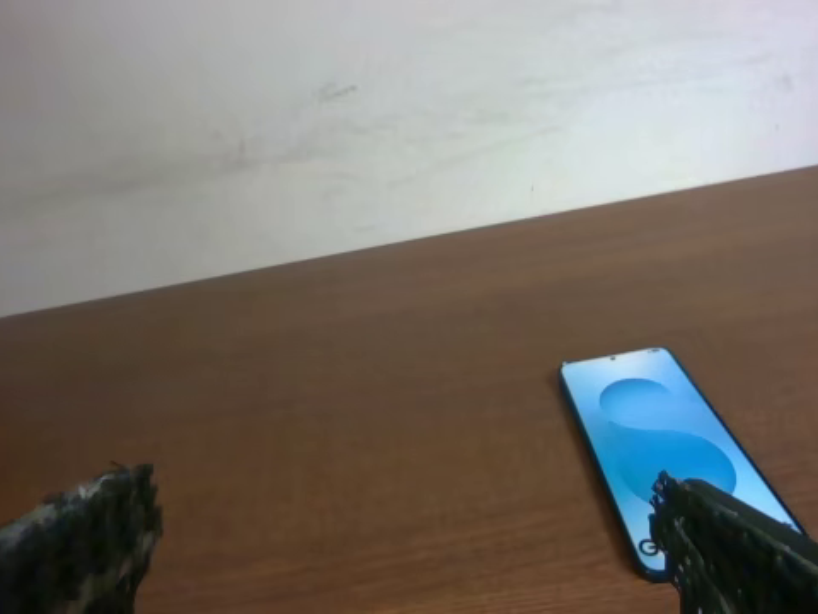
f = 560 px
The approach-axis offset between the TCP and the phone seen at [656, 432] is 17.8 centimetres.
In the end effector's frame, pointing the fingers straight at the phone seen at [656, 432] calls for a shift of 13.6 centimetres right and 12.8 centimetres down.
